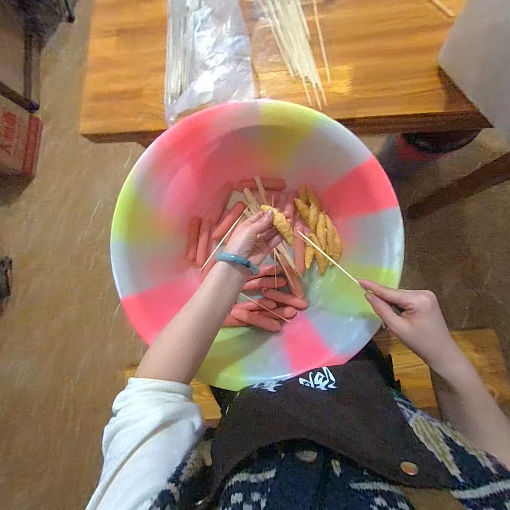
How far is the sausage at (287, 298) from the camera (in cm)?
49.0
